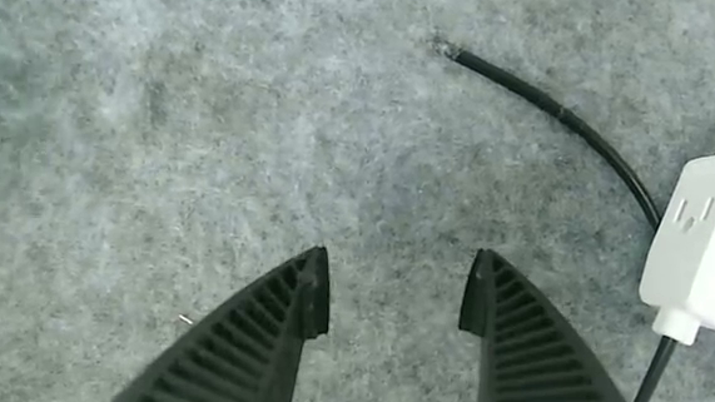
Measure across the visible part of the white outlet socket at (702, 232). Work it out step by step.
Real size ≈ 5.0 cm
Edges: (702, 158), (702, 326)
Size in pixels = 326 - 158 = 168 px
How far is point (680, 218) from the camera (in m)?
0.169
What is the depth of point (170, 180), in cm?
17.0
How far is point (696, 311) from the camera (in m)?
0.151
